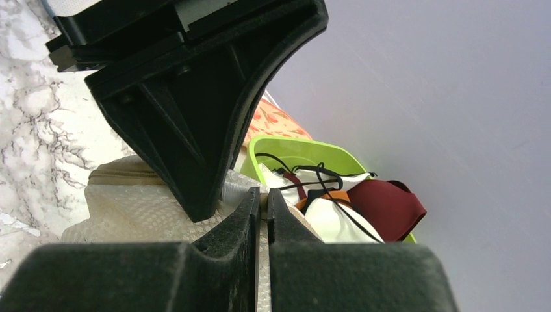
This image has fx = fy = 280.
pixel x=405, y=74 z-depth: 59.3 cm.
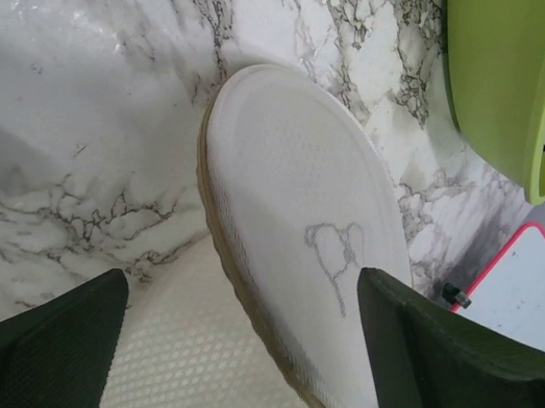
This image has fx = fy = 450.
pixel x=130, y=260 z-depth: 20.1 cm.
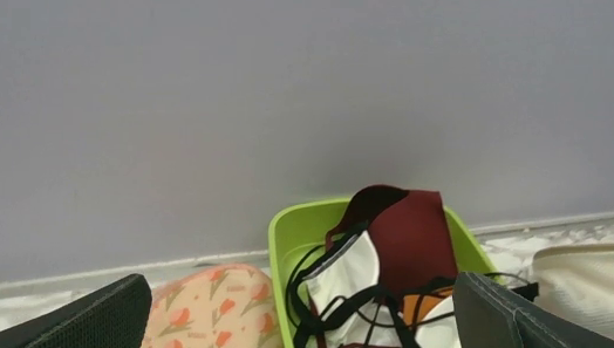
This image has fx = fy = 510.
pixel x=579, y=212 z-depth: 87.8 cm.
